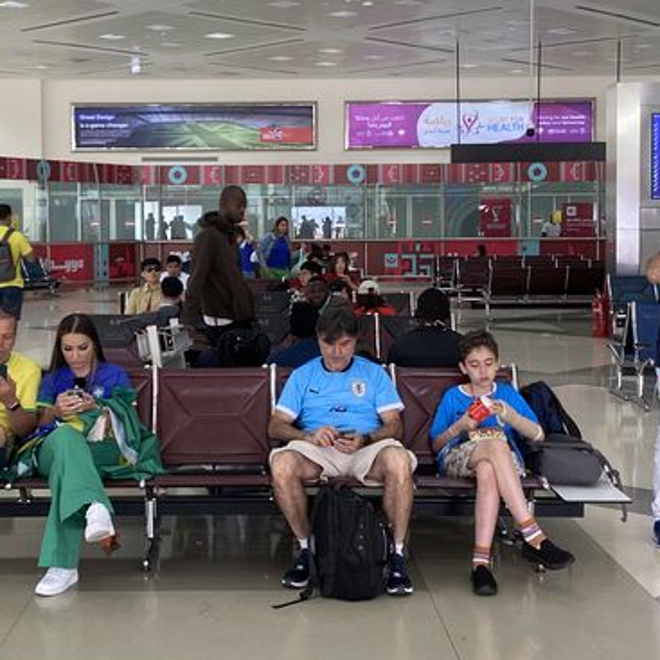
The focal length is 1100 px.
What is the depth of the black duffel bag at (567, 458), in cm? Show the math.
Edge pixels: (530, 470), (618, 472)
True size ≈ 39.0 cm
Apparent size = √((618 − 530)² + (472 − 470)²) = 88 px
Depth = focal length × true size / apparent size = 1100 × 39.0 / 88 = 487.5 cm
